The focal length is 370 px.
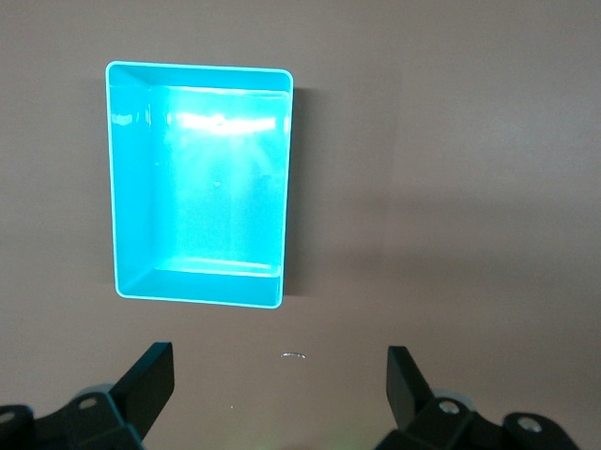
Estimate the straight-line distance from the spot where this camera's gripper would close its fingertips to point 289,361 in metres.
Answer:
0.514

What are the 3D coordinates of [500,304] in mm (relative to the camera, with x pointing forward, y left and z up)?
(614, -335, -128)

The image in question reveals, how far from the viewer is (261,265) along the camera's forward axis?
2.019ft

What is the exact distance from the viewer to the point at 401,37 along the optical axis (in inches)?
21.15

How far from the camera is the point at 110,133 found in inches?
18.91

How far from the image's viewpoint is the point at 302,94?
1.829 feet

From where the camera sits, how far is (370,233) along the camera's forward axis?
597 millimetres

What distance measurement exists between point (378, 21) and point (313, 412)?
0.667 m

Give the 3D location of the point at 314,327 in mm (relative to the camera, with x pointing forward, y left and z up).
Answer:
(633, -18, -172)

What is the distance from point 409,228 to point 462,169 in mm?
123

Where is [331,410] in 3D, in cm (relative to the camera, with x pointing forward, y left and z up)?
(66.4, -5.0, -33.3)

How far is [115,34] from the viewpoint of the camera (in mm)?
549

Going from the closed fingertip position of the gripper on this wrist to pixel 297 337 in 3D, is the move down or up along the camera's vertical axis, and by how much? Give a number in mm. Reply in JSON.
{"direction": "down", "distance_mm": 127}

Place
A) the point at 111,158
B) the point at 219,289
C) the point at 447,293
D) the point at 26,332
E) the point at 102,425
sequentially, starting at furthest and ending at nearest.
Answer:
1. the point at 26,332
2. the point at 447,293
3. the point at 219,289
4. the point at 111,158
5. the point at 102,425

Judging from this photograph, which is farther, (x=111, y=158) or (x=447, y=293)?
(x=447, y=293)

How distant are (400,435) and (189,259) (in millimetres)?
572

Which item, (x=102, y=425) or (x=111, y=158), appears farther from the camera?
(x=111, y=158)

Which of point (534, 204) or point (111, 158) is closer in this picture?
point (111, 158)

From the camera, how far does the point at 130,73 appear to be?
0.501 m

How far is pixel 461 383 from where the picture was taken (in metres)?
0.645

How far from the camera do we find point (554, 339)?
623mm

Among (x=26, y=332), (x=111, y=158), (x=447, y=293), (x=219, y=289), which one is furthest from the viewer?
(x=26, y=332)

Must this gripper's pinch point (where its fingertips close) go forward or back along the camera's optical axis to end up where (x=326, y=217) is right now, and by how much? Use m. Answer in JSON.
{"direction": "forward", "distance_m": 0.430}

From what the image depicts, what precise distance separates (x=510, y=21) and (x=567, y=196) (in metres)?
0.283

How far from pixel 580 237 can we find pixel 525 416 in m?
0.626

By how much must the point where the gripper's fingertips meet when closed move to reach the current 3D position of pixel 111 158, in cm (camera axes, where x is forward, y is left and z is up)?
(32.4, 24.9, 15.7)

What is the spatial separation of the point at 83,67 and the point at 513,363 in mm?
865
